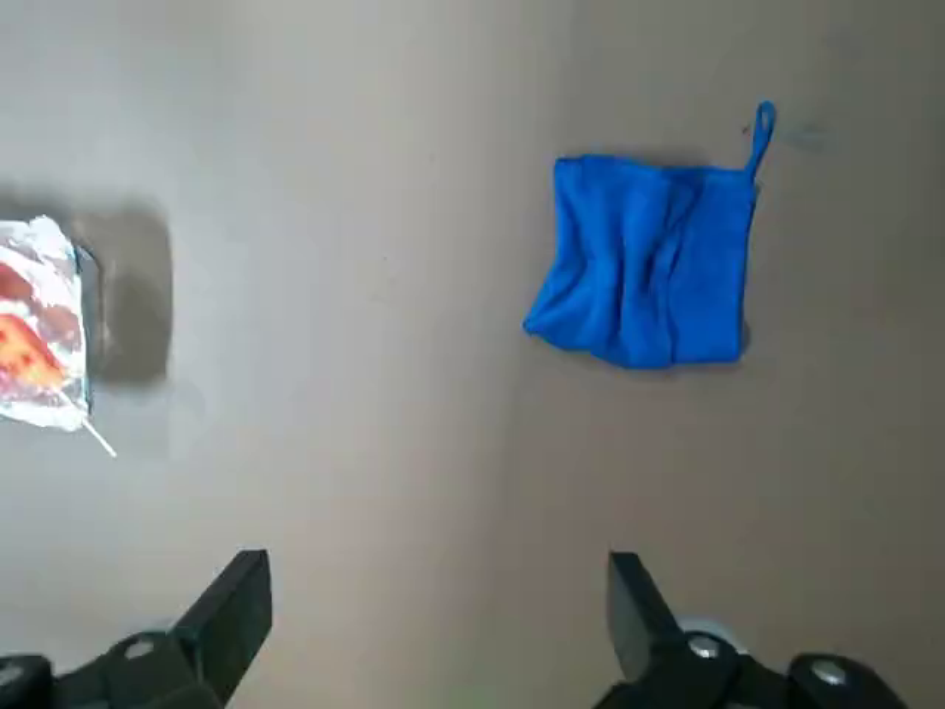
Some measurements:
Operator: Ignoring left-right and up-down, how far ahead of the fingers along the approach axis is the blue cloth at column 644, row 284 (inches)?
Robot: about 10.8 in
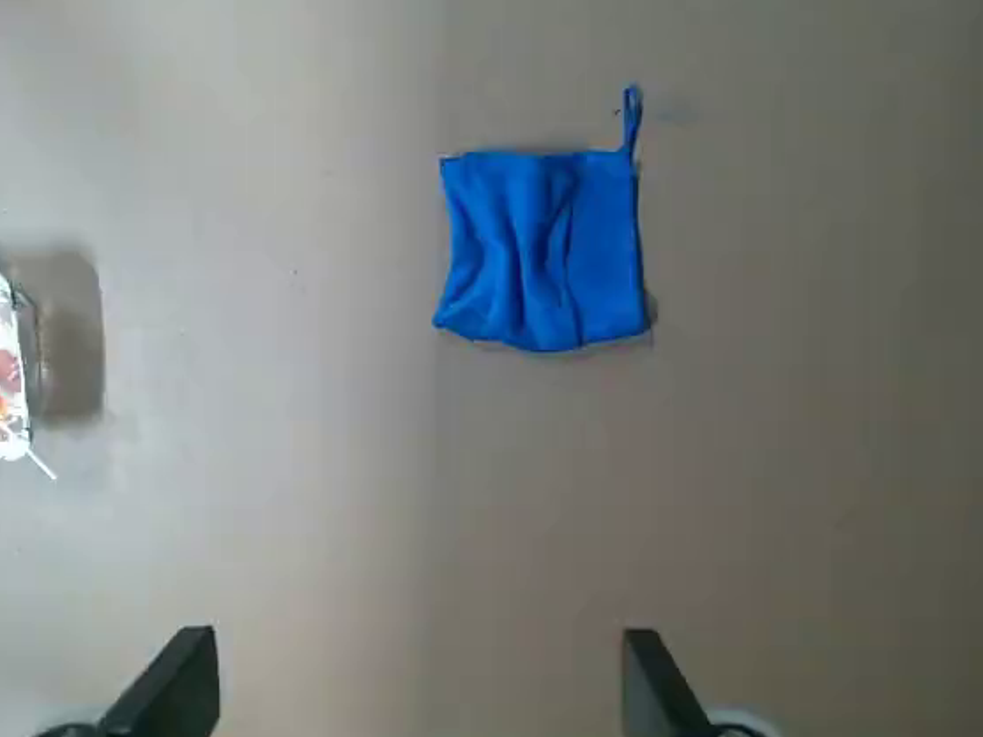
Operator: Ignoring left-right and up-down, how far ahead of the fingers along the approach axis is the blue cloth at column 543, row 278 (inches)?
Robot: about 15.1 in
